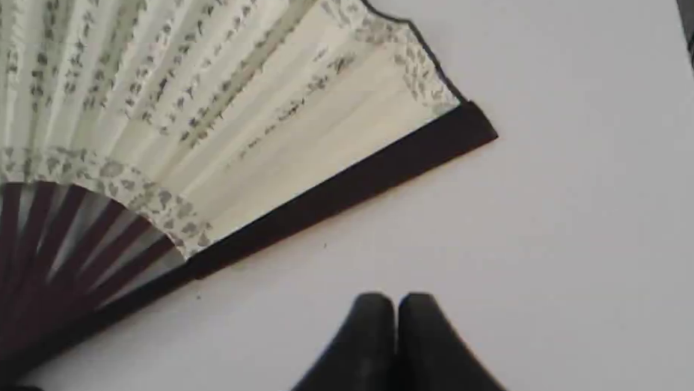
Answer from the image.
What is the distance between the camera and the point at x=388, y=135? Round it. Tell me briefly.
Roughly 41 centimetres from the viewpoint.
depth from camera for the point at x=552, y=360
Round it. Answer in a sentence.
The point at x=552, y=360 sits about 36 centimetres away.
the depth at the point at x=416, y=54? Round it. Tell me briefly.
About 42 centimetres.
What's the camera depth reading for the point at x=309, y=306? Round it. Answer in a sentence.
I'd estimate 37 centimetres.
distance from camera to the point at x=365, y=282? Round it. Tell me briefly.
Close to 38 centimetres.
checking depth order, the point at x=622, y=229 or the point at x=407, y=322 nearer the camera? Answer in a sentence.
It's the point at x=407, y=322.
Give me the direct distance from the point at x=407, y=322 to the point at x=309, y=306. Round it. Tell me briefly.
Somewhere around 28 centimetres.
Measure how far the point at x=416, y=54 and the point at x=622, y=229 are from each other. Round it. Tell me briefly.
Close to 16 centimetres.
